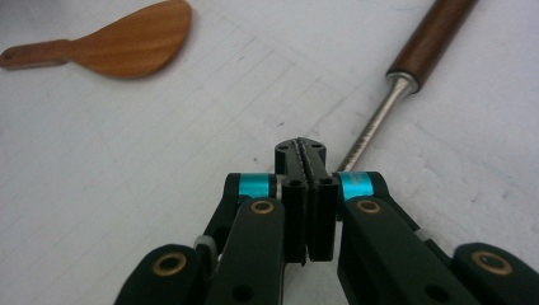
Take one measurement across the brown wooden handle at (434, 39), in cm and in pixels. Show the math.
Actual size ≈ 1.6 cm
Opposite edges: (418, 28), (446, 47)
Size in pixels = √((446 - 418)² + (47 - 28)²) = 34 px
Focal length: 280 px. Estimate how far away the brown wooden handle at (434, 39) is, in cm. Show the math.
Depth = focal length · actual size / size in pixels = 280 · 1.6 / 34 = 13.2 cm
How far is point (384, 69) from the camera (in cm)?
13.8
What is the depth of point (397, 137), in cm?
12.1
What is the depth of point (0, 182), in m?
0.196
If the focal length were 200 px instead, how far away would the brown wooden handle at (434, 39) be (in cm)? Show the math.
Depth = focal length · actual size / size in pixels = 200 · 1.6 / 34 = 9.4 cm
